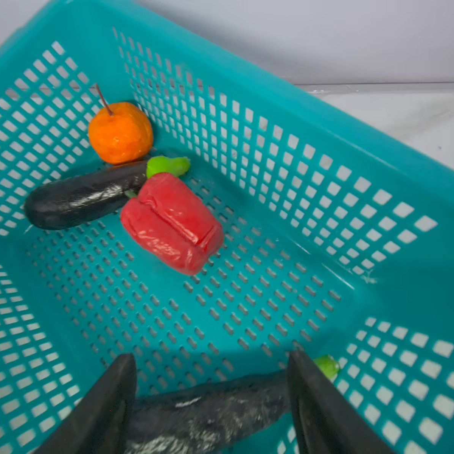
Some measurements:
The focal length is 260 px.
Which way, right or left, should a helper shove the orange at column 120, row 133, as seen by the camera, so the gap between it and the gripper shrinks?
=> right
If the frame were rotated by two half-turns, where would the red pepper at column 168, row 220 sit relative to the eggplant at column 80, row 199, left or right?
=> right
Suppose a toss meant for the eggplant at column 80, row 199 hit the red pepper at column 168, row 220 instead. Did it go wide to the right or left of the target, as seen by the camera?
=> right
